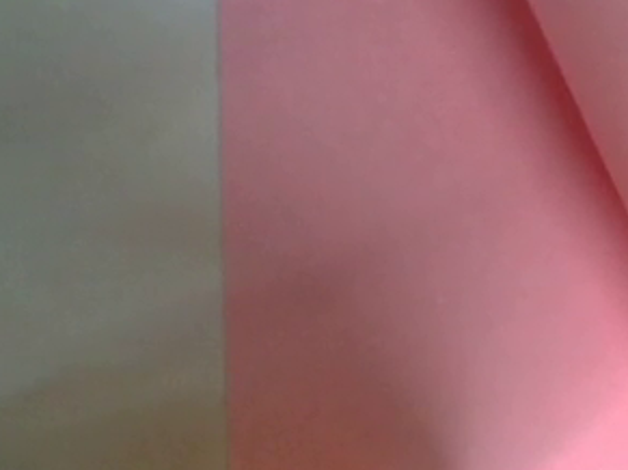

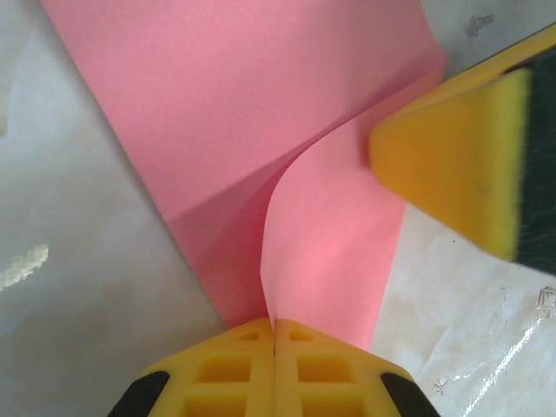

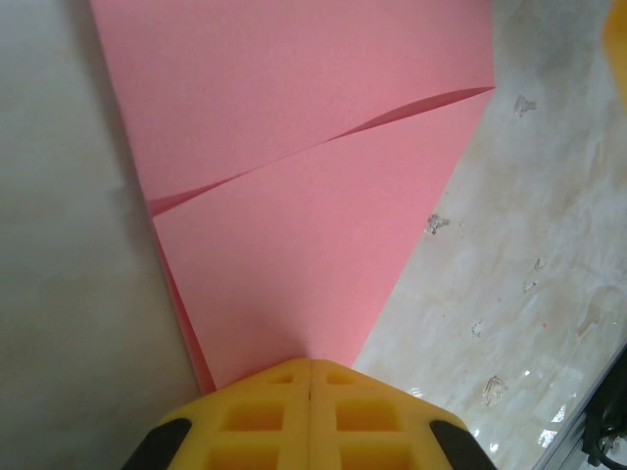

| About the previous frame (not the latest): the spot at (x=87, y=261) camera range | 7.6 cm |
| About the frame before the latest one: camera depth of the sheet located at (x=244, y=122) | 8.6 cm |
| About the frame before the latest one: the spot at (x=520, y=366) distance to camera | 14.0 cm |
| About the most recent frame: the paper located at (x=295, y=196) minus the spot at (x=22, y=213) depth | 2.6 cm |
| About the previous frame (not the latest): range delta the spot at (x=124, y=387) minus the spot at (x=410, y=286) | -3.1 cm |
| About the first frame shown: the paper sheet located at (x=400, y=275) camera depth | 7.9 cm |
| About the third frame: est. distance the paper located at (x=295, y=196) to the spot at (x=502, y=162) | 8.1 cm |
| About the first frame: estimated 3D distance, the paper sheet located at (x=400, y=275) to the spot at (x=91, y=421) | 2.9 cm |
